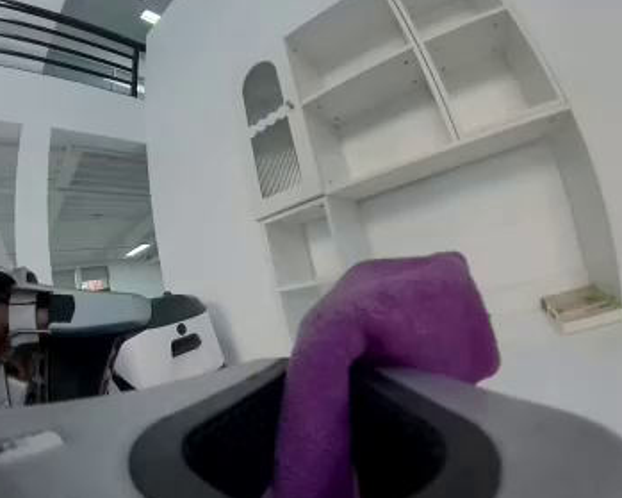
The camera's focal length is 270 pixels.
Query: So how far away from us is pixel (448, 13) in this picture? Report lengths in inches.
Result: About 27.6 inches.
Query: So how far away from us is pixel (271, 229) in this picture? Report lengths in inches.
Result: About 38.0 inches.
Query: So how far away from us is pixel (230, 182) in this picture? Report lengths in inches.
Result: About 54.9 inches.
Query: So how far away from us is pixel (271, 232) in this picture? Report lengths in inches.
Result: About 37.8 inches.
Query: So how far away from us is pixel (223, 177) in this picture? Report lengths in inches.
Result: About 56.2 inches.
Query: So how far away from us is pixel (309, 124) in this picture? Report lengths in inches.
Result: About 31.9 inches.
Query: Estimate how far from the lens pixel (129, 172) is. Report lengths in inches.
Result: About 104.1 inches.
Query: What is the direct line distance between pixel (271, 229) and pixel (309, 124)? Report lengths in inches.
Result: About 15.3 inches.
